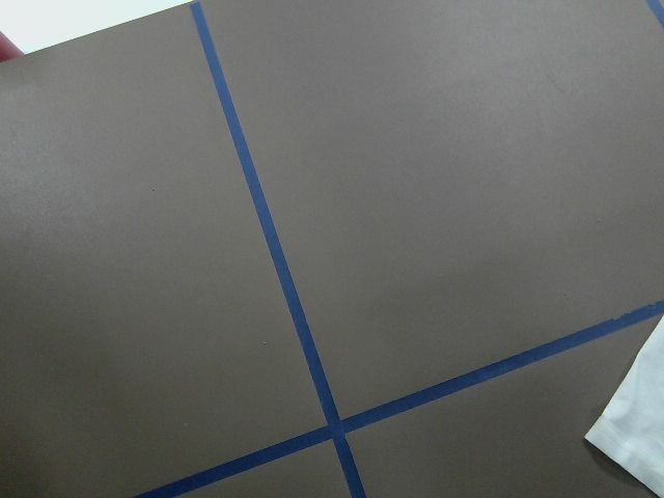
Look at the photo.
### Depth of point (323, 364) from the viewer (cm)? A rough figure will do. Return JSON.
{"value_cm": 37}

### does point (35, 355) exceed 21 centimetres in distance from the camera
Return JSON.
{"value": true}

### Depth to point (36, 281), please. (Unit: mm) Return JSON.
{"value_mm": 392}

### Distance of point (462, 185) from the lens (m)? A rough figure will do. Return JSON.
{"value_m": 0.41}

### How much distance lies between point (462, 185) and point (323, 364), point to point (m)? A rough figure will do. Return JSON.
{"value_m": 0.19}

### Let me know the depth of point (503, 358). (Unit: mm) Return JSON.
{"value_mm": 373}

